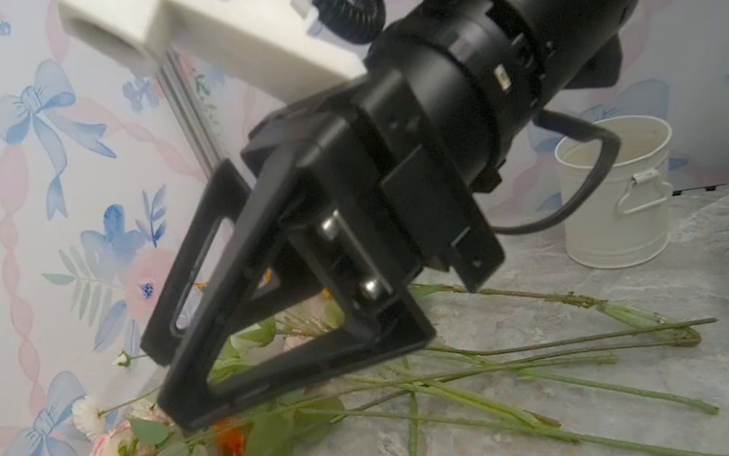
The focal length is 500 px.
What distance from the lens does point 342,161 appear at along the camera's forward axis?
13.9 centimetres

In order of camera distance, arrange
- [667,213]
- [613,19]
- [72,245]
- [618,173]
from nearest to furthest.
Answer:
[613,19], [618,173], [667,213], [72,245]

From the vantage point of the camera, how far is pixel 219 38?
0.150m

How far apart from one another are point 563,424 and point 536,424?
0.024 meters

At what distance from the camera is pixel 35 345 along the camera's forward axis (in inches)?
22.43

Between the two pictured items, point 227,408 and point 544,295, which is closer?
point 227,408

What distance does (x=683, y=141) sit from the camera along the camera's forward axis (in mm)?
716

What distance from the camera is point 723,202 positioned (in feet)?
2.103

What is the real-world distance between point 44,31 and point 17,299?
354 millimetres

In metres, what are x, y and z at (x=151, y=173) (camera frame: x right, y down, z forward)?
(-0.356, -0.087, 0.795)

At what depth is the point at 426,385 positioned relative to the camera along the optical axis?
0.536m

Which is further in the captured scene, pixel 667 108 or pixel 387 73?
pixel 667 108

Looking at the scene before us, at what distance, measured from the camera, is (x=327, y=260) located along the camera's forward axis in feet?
0.484

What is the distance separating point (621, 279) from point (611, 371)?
0.395 ft

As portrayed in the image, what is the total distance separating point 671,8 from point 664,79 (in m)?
0.071

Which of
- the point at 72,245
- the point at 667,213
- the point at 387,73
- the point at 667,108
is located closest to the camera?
the point at 387,73

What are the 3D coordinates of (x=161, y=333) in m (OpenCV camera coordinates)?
(-0.081, 0.039, 0.184)

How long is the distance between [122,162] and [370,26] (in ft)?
2.205

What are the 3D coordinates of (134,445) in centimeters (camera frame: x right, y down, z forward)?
(-25.1, 22.2, 48.4)

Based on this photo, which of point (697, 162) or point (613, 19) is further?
point (697, 162)

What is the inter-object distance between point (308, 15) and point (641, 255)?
52.2 cm

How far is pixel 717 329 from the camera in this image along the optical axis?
0.505 meters

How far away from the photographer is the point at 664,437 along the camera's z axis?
17.01 inches
